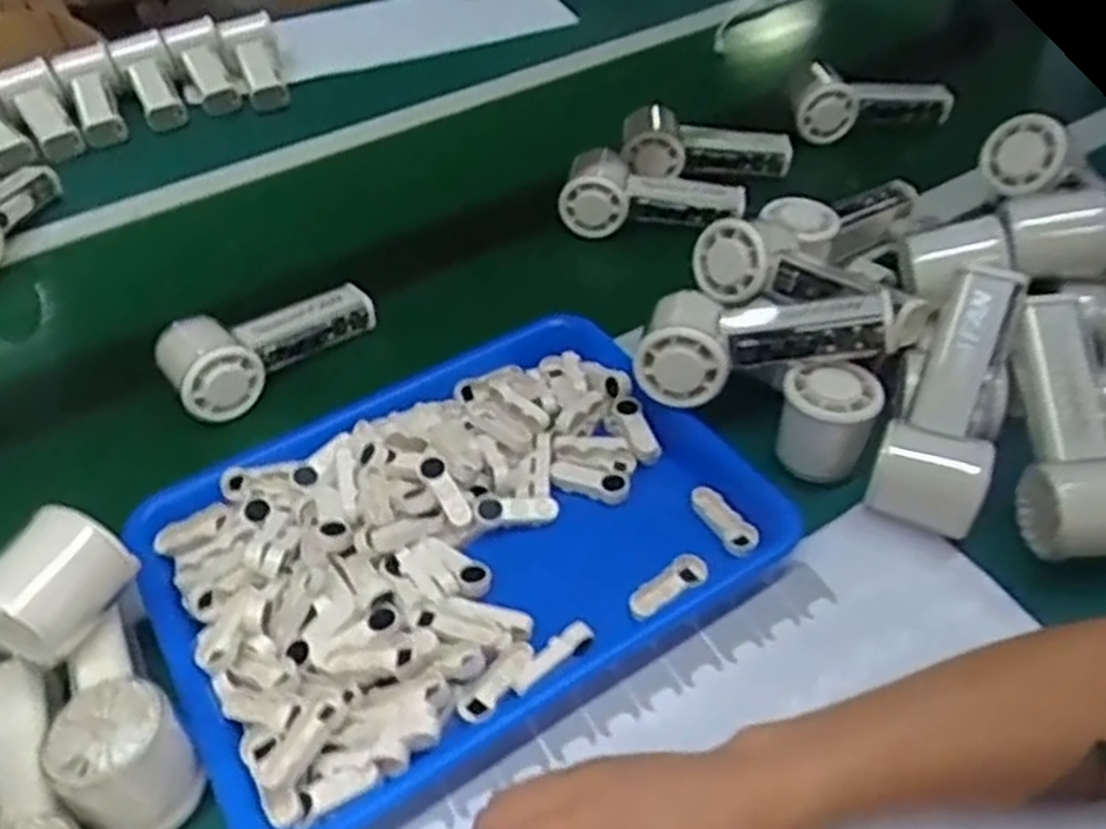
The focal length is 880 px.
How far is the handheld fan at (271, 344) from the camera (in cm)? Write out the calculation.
Edges: (157, 367), (377, 319)
True span ≈ 16.6 cm
Span in the image = √((377 − 157)² + (367 − 319)²) = 225 px
Depth = focal length × true span / span in the image = 880 × 16.6 / 225 = 64.9 cm
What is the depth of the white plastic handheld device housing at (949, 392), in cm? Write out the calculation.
Edges: (1004, 269), (917, 526)
True span ≈ 16.2 cm
Span in the image = √((1004 − 917)² + (526 − 269)²) = 271 px
Depth = focal length × true span / span in the image = 880 × 16.2 / 271 = 52.6 cm
